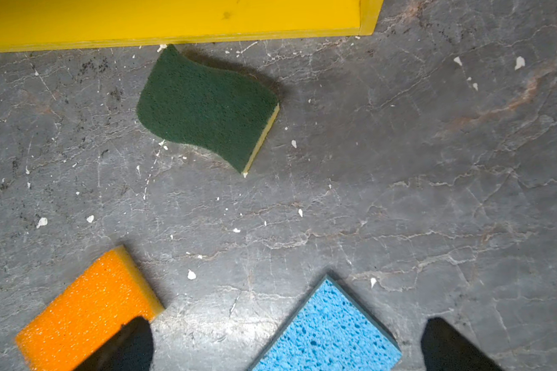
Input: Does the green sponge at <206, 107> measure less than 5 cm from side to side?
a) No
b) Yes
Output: a
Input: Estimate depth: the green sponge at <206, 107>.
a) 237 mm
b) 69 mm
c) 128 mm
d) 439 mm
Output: a
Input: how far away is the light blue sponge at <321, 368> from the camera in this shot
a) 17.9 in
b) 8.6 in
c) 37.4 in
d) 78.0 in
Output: b
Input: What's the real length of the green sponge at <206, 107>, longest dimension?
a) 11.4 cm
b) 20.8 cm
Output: a
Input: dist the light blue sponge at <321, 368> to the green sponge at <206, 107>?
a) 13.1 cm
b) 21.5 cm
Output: b
